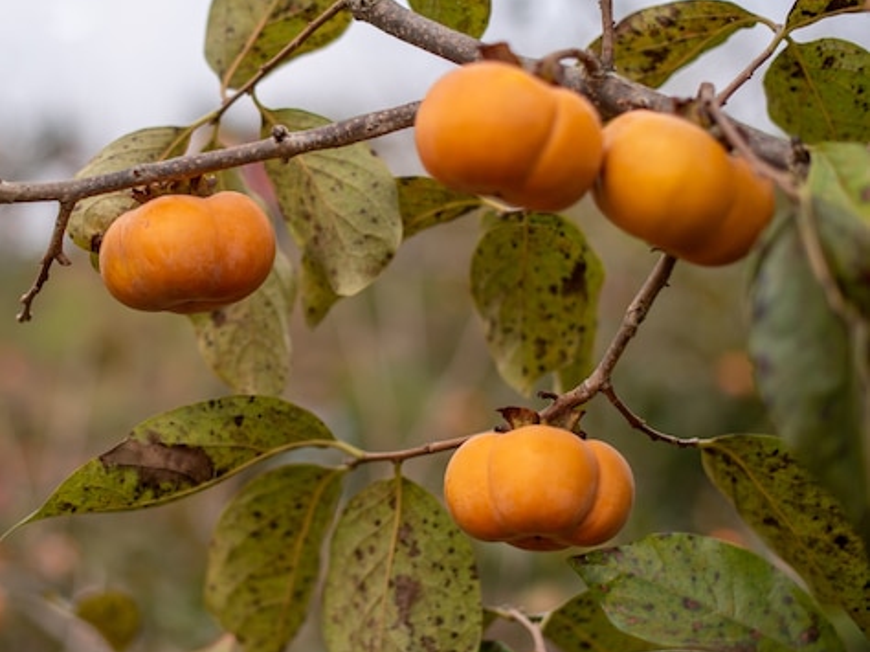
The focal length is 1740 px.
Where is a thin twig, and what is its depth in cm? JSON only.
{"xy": [615, 344], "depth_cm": 61.2}
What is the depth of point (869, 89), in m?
0.710
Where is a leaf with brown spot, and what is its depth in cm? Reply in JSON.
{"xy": [182, 454], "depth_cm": 69.6}
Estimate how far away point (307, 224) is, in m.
0.757
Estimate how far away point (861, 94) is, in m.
0.714
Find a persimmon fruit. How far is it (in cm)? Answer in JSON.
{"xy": [538, 489], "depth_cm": 60.0}
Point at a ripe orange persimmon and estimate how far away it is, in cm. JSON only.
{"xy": [509, 136], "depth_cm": 52.1}
